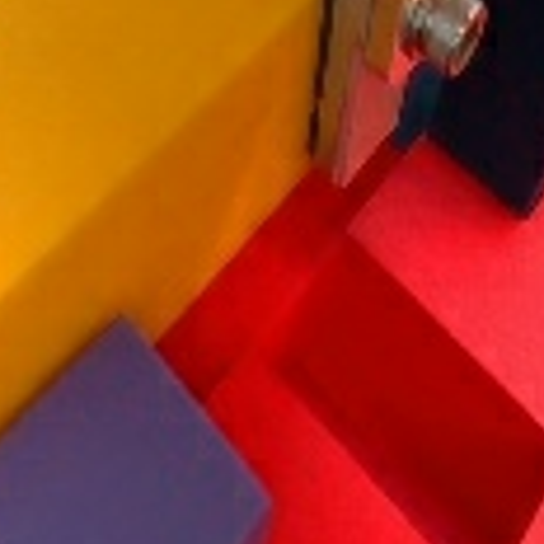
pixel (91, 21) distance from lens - 104 mm
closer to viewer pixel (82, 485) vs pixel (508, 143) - Pixel (82, 485)
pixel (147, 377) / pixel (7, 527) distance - 23 mm
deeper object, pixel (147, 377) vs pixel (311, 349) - Pixel (311, 349)
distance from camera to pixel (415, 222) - 185 mm
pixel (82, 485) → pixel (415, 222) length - 114 mm
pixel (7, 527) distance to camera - 89 mm
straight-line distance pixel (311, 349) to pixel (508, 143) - 68 mm
